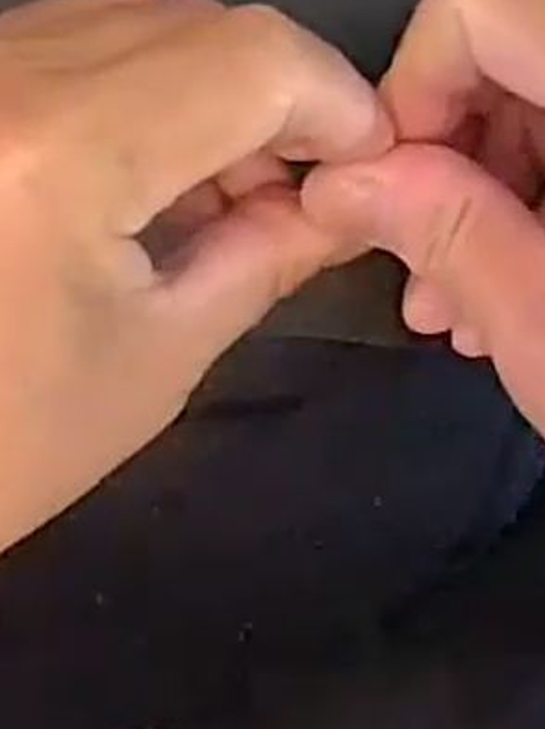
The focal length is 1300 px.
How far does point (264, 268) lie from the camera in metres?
0.23

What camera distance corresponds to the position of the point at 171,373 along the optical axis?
8.79 inches

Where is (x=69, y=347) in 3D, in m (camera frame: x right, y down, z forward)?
(-0.031, -0.003, 0.202)

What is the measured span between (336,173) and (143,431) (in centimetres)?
5.5

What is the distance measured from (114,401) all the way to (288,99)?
2.28 inches

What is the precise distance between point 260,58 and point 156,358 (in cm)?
5.5

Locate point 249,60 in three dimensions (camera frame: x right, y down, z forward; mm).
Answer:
(-3, -46, 192)

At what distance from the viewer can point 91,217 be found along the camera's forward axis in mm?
187

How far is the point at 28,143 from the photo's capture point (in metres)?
0.18

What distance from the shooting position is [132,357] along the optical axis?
0.21 meters

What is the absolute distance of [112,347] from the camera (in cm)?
20.8

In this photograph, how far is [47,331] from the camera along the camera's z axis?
0.20m

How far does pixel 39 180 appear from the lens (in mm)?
180

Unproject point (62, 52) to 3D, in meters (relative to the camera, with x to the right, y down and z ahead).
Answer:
(-0.032, -0.048, 0.194)

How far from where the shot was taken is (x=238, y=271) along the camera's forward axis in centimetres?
22.8
